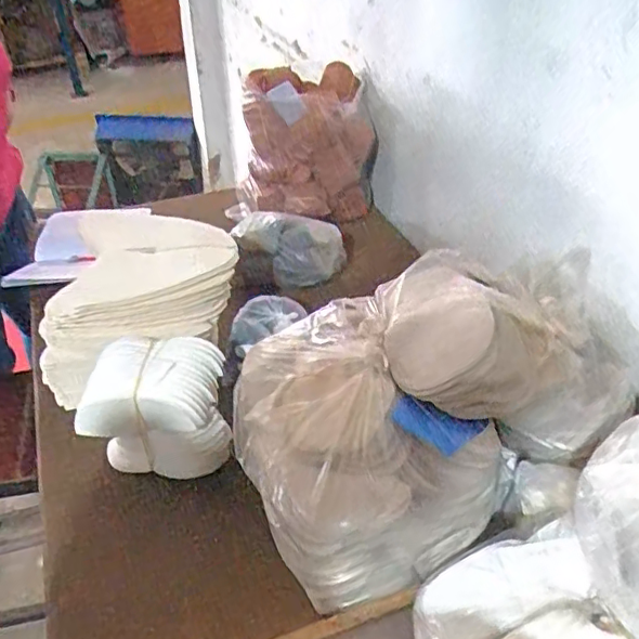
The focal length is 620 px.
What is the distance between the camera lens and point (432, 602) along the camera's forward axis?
58.0 centimetres

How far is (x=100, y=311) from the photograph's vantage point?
77.9 cm

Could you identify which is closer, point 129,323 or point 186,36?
point 129,323

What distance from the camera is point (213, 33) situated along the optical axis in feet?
6.044

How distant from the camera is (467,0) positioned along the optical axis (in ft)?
2.883

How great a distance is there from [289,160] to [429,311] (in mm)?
543

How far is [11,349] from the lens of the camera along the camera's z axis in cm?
142.7

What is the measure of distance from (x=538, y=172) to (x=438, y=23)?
11.57 inches

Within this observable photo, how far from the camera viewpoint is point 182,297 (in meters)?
0.808

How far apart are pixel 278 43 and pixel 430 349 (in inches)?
54.70

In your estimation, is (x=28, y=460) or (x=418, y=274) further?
(x=28, y=460)

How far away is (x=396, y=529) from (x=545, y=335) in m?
0.266

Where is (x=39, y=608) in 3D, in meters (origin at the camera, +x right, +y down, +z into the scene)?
(-0.645, 0.665, 1.416)

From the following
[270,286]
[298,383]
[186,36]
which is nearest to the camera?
[298,383]

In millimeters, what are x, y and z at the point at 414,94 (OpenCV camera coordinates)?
(166, -394, 1105)

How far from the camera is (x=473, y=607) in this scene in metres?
0.564

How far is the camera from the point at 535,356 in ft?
2.116

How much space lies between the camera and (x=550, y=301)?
75.6 centimetres

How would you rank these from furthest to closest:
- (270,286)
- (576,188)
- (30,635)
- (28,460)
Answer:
(30,635)
(28,460)
(270,286)
(576,188)

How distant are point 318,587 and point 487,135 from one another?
68.9 cm

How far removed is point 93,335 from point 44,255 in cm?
45.6

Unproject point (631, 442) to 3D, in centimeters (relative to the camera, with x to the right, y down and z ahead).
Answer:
(25.9, 10.2, 52.3)

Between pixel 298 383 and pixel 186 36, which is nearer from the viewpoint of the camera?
pixel 298 383
